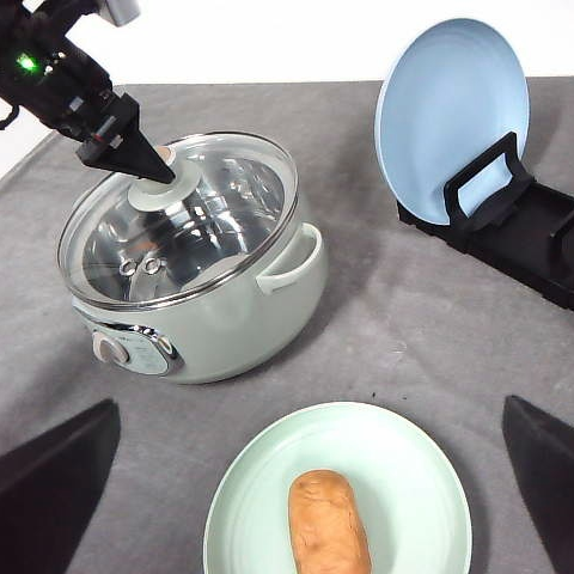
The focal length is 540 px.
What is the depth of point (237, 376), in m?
0.542
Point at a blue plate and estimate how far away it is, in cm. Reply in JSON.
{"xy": [453, 92], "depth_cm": 55.9}
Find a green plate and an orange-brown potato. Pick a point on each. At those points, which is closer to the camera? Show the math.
Green plate: pixel (409, 490), depth ≈ 42.2 cm
Orange-brown potato: pixel (329, 543), depth ≈ 36.6 cm
Comparison: 36.6 < 42.2
Answer: orange-brown potato
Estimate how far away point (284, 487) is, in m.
0.447
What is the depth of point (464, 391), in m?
0.473
